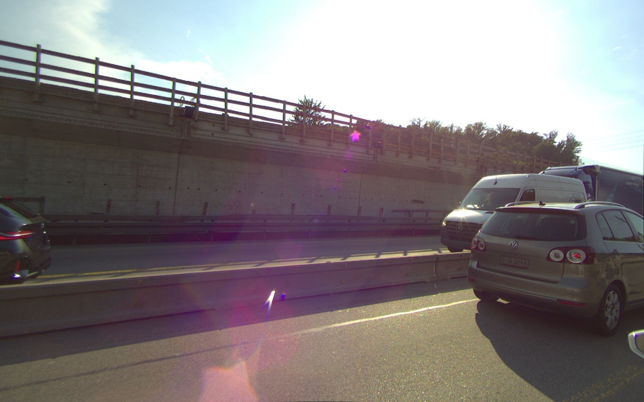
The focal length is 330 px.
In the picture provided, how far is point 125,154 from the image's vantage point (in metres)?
13.3

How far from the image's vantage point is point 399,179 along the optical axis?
838 inches

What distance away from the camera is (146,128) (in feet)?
42.1

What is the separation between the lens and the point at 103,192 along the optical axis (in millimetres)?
13064

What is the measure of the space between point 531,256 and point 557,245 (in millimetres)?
278

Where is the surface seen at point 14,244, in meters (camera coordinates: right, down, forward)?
(-3.75, 0.48, 3.99)

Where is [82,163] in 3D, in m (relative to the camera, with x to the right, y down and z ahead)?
(-9.28, -1.46, 12.67)

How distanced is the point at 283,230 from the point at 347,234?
2876 millimetres

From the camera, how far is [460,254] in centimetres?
436

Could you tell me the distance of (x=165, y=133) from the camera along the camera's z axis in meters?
13.2

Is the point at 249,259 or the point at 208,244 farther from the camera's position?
the point at 208,244

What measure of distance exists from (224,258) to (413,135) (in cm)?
1539

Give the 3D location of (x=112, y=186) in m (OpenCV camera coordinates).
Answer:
(-8.48, -0.67, 13.21)

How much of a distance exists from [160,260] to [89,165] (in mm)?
7943

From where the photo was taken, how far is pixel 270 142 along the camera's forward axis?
15508 millimetres

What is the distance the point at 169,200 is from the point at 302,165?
6.65 meters

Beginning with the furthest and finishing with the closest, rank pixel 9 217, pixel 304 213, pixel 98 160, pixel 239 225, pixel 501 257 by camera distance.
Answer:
pixel 304 213, pixel 98 160, pixel 239 225, pixel 9 217, pixel 501 257

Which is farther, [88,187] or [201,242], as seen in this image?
[88,187]

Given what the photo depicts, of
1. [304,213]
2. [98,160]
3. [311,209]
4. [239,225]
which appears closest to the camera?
[239,225]

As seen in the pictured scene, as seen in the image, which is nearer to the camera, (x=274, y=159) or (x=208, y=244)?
(x=208, y=244)

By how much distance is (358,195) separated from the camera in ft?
64.3

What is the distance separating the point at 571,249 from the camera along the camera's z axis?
362 centimetres

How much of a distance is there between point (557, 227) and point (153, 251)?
8885 millimetres
